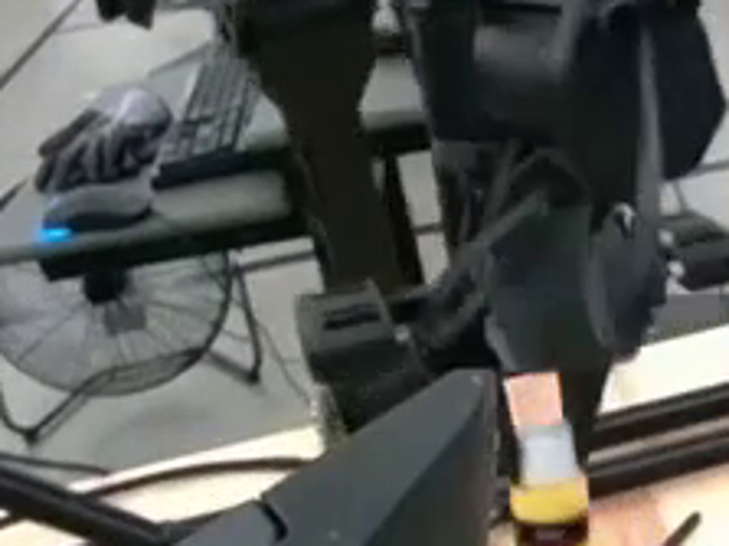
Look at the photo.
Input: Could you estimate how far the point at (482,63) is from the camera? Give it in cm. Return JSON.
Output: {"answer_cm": 35.1}
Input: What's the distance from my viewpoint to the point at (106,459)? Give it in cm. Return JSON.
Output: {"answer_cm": 259.0}
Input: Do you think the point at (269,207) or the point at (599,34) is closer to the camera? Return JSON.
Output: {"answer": "point at (599,34)"}
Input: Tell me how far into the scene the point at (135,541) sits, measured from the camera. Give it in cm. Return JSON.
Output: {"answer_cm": 77.9}
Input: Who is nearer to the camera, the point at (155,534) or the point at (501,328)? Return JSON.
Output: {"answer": "point at (501,328)"}
